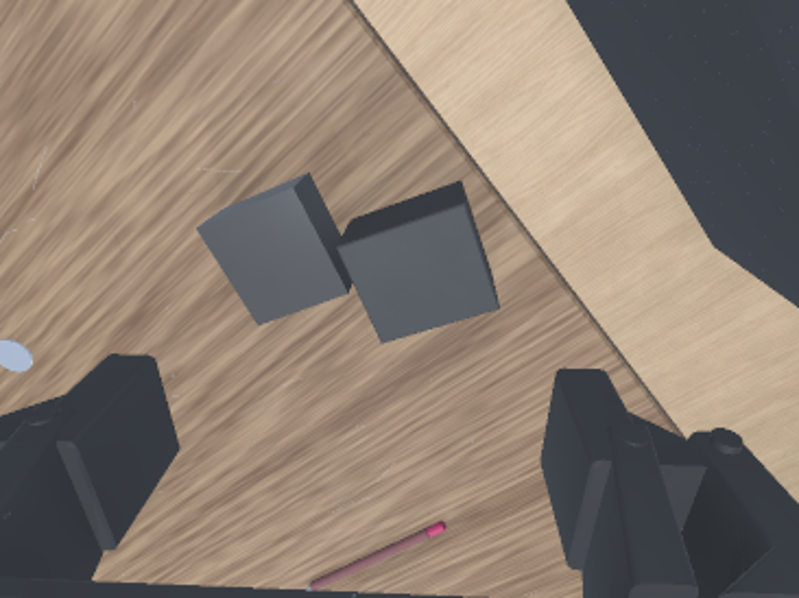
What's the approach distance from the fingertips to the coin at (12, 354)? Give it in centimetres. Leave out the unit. 16.3
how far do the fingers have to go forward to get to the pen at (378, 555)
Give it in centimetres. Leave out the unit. 15.7
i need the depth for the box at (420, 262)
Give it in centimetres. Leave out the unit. 21.7
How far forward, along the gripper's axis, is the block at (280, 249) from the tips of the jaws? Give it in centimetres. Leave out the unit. 13.1
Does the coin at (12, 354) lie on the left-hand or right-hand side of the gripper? left
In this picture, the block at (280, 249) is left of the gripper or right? left
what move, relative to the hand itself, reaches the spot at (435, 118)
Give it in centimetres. 1.7 to the right; 4.2 up; 16.2 forward
